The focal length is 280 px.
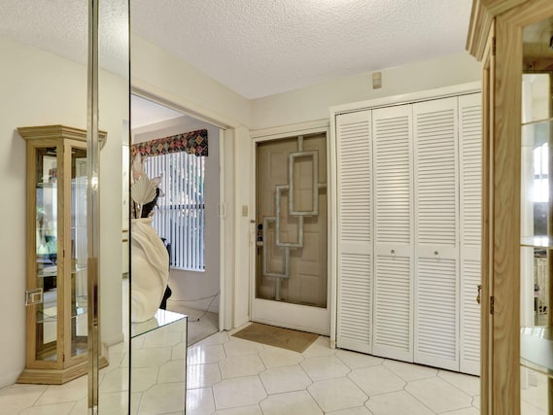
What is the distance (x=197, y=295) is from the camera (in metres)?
3.80

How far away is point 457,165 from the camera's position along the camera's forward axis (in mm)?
2162

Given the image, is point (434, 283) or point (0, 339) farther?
point (434, 283)

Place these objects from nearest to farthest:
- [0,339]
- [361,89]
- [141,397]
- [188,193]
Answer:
[0,339] < [141,397] < [361,89] < [188,193]

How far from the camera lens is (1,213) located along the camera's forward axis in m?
0.63

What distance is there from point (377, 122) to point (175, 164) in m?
2.86

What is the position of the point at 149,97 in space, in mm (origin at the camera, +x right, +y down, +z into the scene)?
(-988, -852, 2144)

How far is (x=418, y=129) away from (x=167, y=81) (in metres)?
2.08

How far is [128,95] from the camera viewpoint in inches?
36.4

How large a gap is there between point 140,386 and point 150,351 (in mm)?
177

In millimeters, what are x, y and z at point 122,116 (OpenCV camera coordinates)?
(-508, -302, 911)

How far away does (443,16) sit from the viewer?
186 cm

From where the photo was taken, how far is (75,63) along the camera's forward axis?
0.77 m

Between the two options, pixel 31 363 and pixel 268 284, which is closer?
pixel 31 363

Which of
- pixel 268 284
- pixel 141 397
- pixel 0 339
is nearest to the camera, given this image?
pixel 0 339

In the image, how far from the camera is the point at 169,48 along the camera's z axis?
2.20 m

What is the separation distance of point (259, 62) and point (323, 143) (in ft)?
3.39

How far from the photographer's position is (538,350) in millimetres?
895

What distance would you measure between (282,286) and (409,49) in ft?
8.43

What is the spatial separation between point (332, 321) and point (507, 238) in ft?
6.50

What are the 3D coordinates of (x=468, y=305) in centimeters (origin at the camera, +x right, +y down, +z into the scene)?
(144, 73, 211)

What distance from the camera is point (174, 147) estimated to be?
12.6 feet
